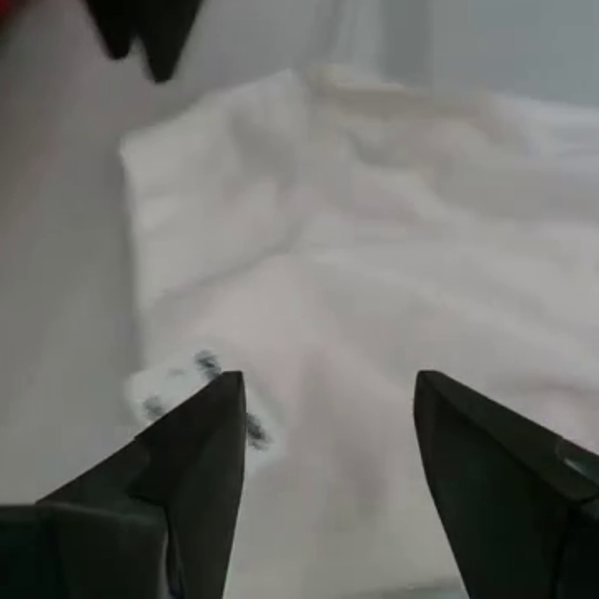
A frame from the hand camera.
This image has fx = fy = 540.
Suppose the robot wants the white garment located at (498, 240) dead centre in its view. Should it rotate the camera left or right?
Right
With x increasing rightward, is the step dx from the white garment located at (498, 240) to the image centre positive?
No
